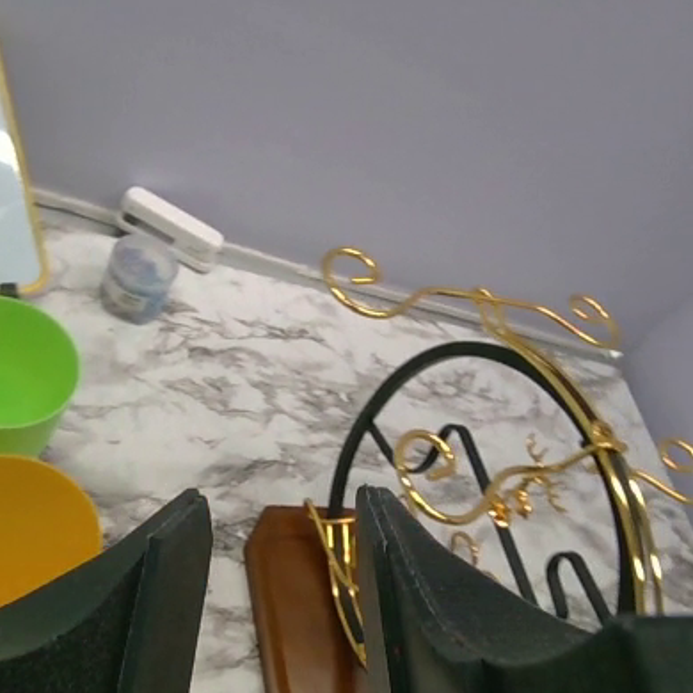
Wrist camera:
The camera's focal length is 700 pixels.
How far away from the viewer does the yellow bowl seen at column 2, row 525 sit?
The depth is 35.2 centimetres.

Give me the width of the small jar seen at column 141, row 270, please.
Somewhere near 5.5 centimetres.

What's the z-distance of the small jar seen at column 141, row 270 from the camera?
The depth is 60.1 centimetres.

